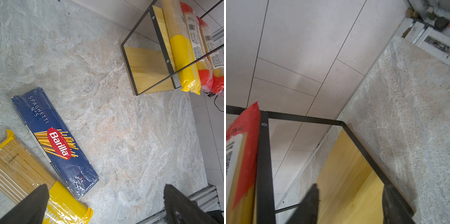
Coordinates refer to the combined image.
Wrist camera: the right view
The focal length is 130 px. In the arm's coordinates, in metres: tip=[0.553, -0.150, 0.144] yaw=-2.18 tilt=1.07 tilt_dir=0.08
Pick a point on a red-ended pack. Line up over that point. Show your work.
Red-ended pack: at (237, 155)
Where the gripper would land: (422, 176)
Gap right in the image ≈ -0.103 m
Gap up in the image ≈ 0.023 m
Image right, in the arm's axes = (cos(yaw), sin(yaw)) = (cos(-2.18), sin(-2.18)) = (-0.572, -0.820)
Image up, in the arm's axes = (-sin(yaw), cos(yaw)) = (0.820, -0.572)
Move = gap right * image right + gap up * image up = -0.103 * (-0.572, -0.820) + 0.023 * (0.820, -0.572) = (0.078, 0.071) m
New position = tip + move = (0.553, -0.150) + (0.078, 0.071) = (0.631, -0.079) m
Length of the move = sqrt(0.078^2 + 0.071^2) = 0.105 m
Already lined up (within 0.02 m)? 0.105 >= 0.02, so no
